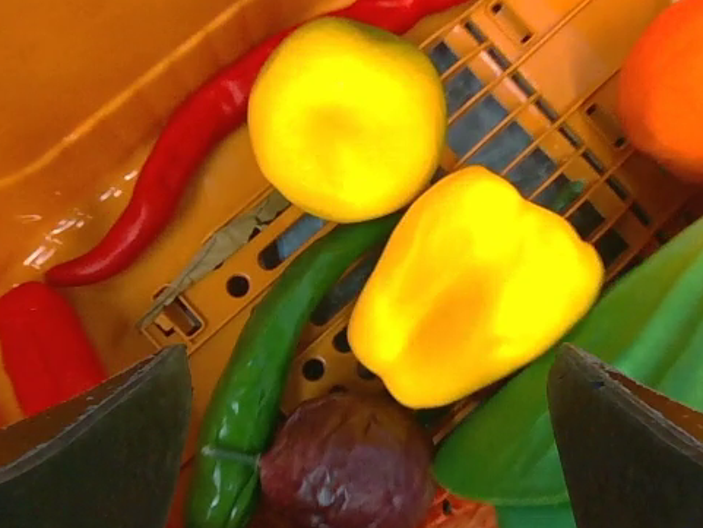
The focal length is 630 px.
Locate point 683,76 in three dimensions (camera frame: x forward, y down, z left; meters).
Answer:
(0.221, -0.066, -0.118)

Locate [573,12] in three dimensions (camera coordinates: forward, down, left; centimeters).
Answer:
(27.8, -11.1, -9.8)

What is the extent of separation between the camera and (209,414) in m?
0.233

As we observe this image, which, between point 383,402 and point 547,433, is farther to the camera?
point 383,402

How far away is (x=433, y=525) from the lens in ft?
0.769

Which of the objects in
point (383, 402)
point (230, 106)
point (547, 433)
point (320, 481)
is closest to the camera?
point (547, 433)

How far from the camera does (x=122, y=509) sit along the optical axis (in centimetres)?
10.8

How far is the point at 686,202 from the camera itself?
0.886 ft

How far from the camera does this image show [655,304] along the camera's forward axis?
0.192 meters

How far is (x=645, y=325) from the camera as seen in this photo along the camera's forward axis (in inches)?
7.46

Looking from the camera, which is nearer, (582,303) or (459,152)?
(582,303)

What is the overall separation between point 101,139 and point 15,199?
0.036 m

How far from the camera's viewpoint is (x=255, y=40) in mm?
256

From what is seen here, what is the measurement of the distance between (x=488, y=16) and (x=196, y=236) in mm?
159

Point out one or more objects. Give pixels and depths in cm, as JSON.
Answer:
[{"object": "pepper", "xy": [472, 288], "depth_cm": 21.0}]

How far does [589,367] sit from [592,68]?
19.9 cm

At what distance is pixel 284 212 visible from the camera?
0.271 m
